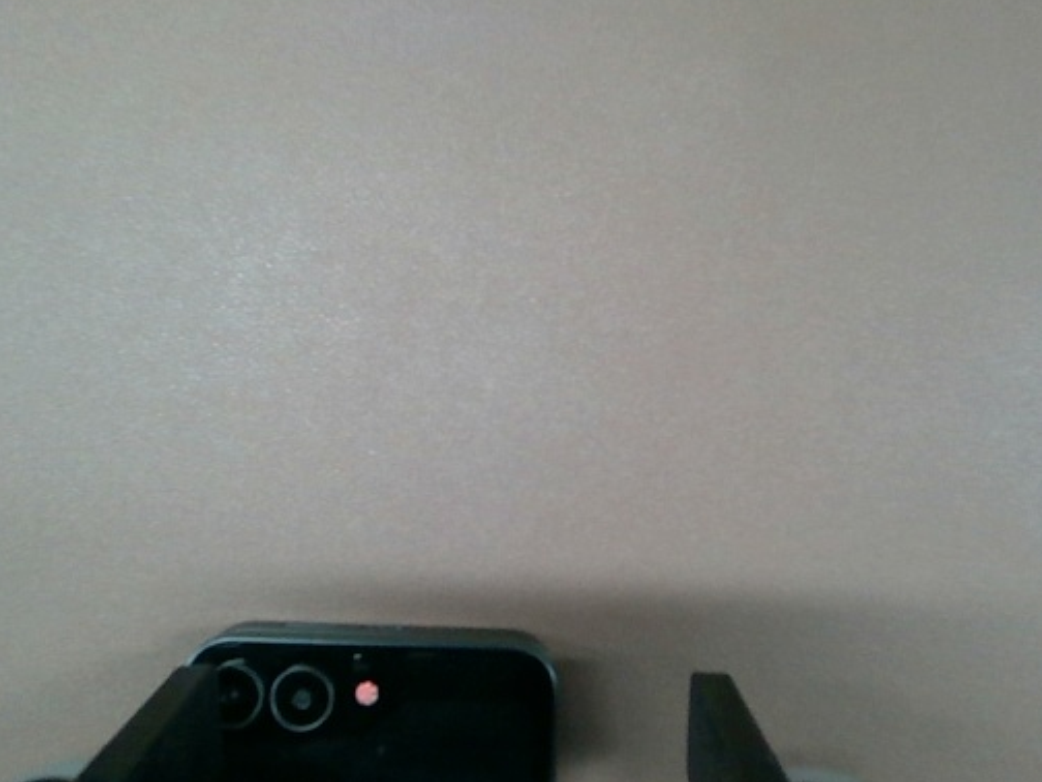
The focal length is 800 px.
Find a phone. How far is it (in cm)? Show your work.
Location: (391, 749)
Endpoints: (224, 758), (552, 763)
Span in the image = sqrt((552 - 224)^2 + (763 - 758)^2) = 328 px
True span ≈ 6.1 cm
Depth = focal length * true span / span in the image = 800 * 6.1 / 328 = 14.9 cm
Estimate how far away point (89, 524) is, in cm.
16.7
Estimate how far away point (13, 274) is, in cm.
17.1
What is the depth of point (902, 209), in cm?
17.8
